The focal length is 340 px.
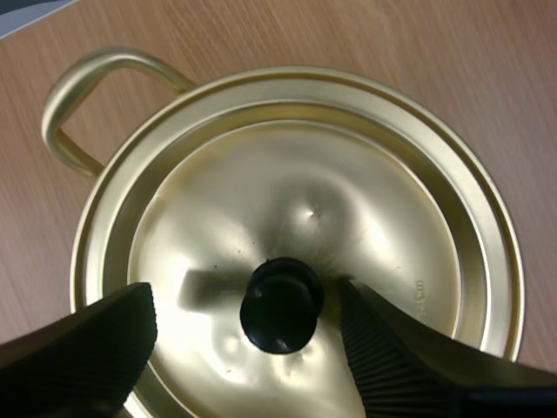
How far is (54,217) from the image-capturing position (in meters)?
0.212

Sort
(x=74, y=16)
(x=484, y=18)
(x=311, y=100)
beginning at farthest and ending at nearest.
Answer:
(x=74, y=16) → (x=484, y=18) → (x=311, y=100)

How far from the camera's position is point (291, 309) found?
114 millimetres

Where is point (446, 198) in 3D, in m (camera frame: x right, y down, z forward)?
(0.060, -0.004, 0.124)

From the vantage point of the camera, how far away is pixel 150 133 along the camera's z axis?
0.440 ft

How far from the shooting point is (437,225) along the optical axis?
129 millimetres

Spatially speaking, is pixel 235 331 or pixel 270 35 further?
pixel 270 35

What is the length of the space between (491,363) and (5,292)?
270 millimetres

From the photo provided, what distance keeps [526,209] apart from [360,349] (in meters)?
0.143

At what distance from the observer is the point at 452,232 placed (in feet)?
0.417

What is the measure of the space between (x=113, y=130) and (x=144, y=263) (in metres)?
0.104

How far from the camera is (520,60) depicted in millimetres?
182

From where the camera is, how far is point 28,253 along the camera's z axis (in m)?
0.215

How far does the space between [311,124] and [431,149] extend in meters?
0.045

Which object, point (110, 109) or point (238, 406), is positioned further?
point (110, 109)

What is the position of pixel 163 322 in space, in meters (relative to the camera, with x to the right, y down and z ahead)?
(-0.051, 0.048, 0.142)

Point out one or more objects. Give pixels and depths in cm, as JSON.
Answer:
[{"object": "domed gold-coloured metal lid", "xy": [375, 209], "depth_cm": 13.1}, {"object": "round black knob", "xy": [280, 305], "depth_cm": 11.4}]

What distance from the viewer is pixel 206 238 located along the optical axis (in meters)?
0.140
